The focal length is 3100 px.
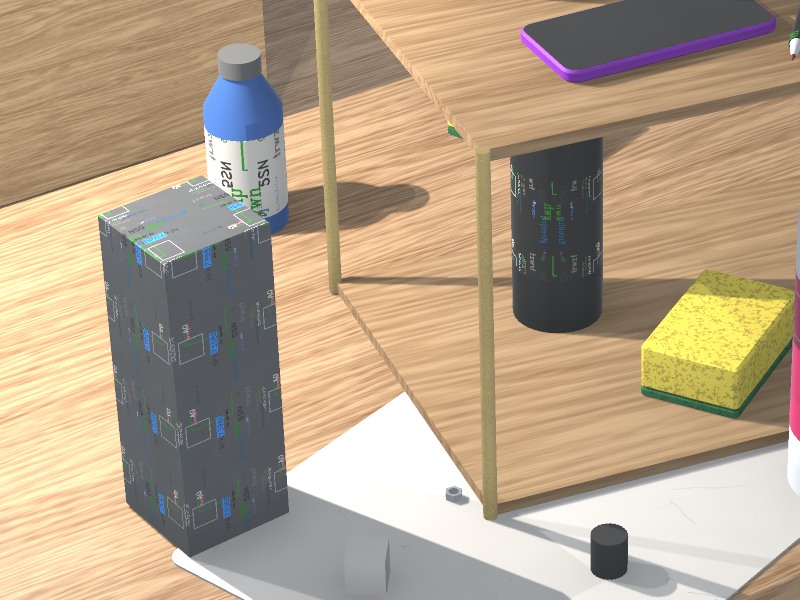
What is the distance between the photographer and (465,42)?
1.86 metres

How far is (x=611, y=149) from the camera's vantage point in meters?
2.26

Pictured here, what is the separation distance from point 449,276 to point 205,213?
345 millimetres

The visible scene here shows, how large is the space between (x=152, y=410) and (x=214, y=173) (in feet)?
1.19

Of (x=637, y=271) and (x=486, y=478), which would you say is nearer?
(x=486, y=478)

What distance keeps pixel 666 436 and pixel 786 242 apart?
248mm

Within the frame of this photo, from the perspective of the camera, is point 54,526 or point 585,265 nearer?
point 54,526

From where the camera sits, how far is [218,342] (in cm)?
180.0

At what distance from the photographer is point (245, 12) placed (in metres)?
3.52

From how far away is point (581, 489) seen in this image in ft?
6.24

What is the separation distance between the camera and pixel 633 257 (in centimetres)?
211.8

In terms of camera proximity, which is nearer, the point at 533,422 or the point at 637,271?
the point at 533,422

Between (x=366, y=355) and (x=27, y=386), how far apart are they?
223 mm

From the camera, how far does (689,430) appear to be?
6.373 ft

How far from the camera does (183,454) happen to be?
1.82 metres

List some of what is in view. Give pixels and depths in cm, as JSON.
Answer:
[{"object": "phone", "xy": [641, 34], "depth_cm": 184.4}, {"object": "cap", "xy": [609, 551], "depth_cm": 181.9}]

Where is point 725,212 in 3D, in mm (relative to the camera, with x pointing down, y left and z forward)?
(-61, -228, 2165)

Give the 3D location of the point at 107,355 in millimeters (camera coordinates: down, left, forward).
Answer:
(37, 194, 2055)
